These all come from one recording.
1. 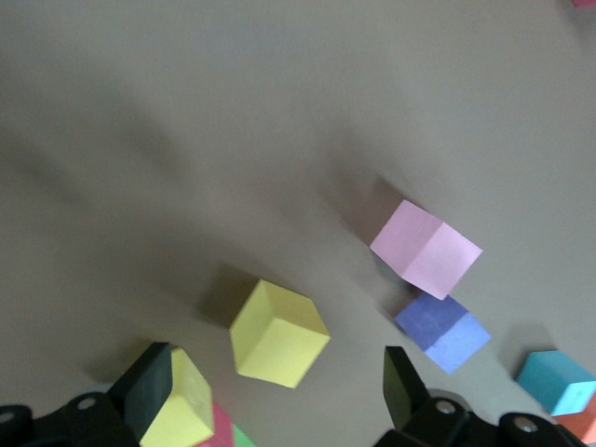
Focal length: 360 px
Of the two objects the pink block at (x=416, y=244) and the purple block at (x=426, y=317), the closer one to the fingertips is the pink block.
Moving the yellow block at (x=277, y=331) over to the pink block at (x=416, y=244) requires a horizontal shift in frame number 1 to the right.
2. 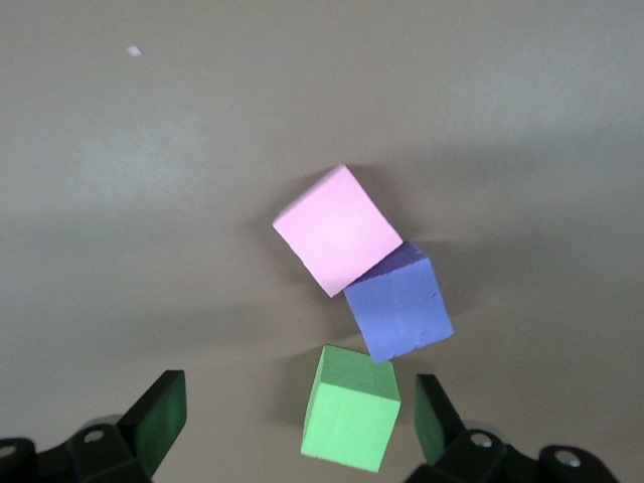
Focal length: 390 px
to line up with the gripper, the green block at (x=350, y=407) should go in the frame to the left.
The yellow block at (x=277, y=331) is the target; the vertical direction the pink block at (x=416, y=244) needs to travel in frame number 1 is down.
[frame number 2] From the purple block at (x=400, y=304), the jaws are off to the left as seen in the photo.
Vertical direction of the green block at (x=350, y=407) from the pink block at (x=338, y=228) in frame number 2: down
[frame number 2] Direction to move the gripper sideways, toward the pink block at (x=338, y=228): right.
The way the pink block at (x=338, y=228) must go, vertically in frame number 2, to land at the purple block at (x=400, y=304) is down.
